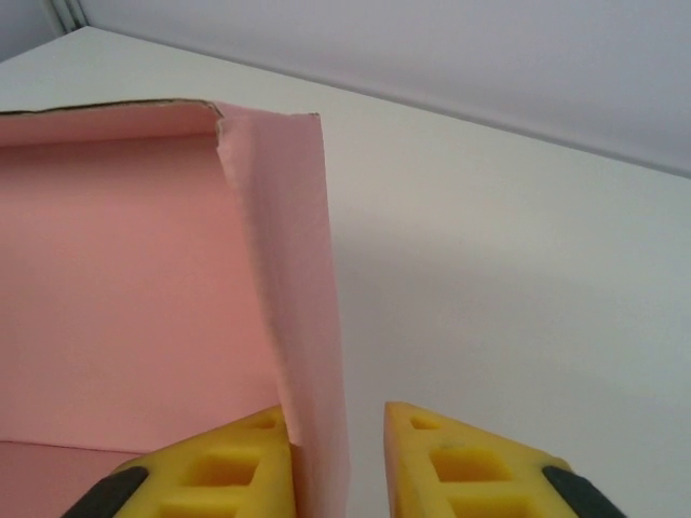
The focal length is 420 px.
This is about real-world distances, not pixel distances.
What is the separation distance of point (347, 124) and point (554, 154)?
202mm

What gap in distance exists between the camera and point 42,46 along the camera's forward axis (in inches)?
21.42

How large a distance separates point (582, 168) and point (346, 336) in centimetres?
27.7

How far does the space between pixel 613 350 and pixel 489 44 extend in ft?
1.042

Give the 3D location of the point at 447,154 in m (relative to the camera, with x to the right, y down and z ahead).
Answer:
(0.094, -0.097, 0.395)

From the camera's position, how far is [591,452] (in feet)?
0.737

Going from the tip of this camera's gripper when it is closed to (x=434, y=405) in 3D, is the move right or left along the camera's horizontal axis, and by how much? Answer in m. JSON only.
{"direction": "right", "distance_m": 0.049}

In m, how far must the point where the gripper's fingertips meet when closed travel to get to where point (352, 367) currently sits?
0.166

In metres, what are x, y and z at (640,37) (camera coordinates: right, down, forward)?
(0.256, -0.193, 0.364)

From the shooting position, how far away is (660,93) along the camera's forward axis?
38.7cm

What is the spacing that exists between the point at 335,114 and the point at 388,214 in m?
0.156

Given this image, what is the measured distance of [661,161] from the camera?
1.377 feet

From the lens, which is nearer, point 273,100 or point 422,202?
point 422,202

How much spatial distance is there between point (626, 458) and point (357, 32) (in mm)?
461

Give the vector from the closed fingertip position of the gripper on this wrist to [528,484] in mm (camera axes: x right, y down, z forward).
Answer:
(25, -3, -34)

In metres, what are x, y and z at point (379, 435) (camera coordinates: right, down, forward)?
(0.018, 0.097, 0.230)

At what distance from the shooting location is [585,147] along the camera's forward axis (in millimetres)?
442

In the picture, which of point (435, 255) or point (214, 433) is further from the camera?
point (435, 255)

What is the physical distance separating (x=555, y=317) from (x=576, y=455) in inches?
3.48

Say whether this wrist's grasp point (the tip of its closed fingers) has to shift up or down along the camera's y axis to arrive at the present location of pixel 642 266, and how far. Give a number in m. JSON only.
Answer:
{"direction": "up", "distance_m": 0.030}

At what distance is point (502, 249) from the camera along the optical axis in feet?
1.045

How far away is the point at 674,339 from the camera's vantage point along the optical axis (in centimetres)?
26.9

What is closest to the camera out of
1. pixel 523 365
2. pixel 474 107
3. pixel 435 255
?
pixel 523 365

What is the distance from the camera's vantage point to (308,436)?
75mm

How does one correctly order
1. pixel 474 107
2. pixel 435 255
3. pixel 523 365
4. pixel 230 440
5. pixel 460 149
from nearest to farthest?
pixel 230 440
pixel 523 365
pixel 435 255
pixel 460 149
pixel 474 107

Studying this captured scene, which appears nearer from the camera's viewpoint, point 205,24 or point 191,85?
point 191,85

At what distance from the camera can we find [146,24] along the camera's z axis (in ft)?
1.927
